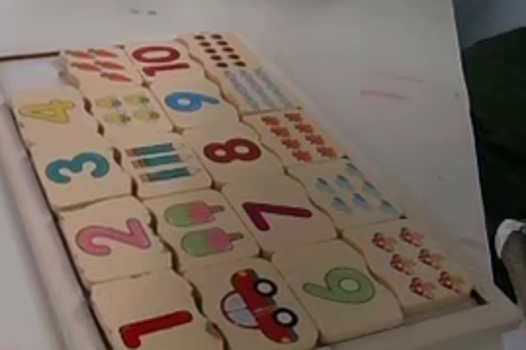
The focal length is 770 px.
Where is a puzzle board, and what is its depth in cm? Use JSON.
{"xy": [231, 259], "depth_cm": 23.1}
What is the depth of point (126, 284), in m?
0.216
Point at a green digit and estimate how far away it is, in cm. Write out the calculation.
Location: (349, 288)
Edge pixels: (304, 286), (374, 286)
Size in the image = 374 - 304 = 70 px
Physical size ≈ 2.1 cm
Depth = focal length × physical size / size in the image = 770 × 2.1 / 70 = 23.1 cm
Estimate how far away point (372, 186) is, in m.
0.270
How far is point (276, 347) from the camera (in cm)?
20.3
